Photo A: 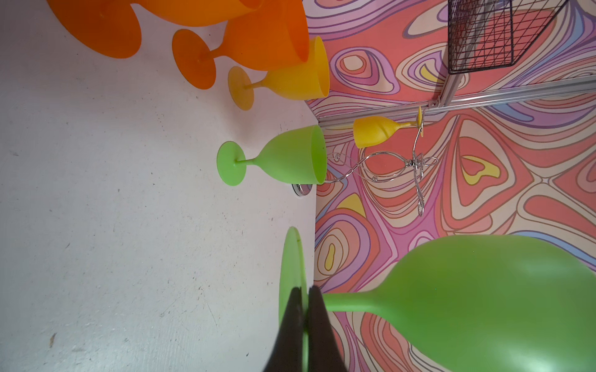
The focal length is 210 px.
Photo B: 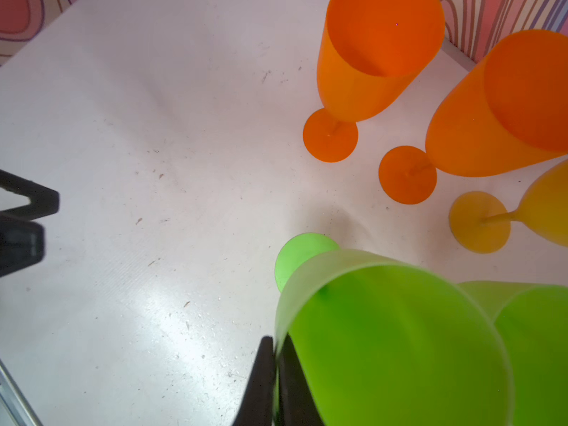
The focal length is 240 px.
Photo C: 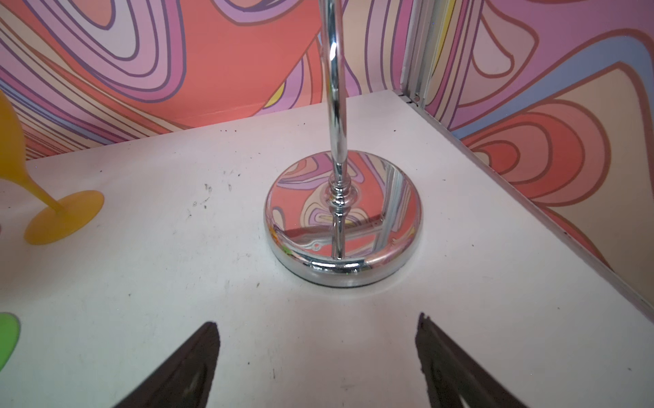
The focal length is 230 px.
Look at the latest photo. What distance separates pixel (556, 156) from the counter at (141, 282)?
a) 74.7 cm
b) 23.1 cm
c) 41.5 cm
c) 41.5 cm

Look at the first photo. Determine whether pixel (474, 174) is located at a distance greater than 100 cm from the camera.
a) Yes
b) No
b) No

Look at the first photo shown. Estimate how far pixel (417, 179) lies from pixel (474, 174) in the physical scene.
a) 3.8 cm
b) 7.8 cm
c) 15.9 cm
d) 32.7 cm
c) 15.9 cm

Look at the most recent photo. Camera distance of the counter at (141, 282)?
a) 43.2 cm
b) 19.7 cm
b) 19.7 cm

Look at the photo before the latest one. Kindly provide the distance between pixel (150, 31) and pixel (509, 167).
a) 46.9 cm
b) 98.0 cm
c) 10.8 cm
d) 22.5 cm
a) 46.9 cm

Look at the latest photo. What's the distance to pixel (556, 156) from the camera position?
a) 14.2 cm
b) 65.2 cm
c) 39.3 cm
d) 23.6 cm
d) 23.6 cm

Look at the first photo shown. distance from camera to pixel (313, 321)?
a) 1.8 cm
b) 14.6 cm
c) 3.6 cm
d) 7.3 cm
d) 7.3 cm

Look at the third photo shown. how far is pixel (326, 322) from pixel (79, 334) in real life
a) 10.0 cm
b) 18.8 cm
b) 18.8 cm

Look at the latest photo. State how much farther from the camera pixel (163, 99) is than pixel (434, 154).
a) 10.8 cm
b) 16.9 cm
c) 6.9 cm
a) 10.8 cm

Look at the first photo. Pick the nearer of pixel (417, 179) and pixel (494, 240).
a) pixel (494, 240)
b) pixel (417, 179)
a) pixel (494, 240)

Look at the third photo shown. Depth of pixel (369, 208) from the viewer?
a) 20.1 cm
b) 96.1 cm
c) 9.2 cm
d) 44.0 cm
a) 20.1 cm

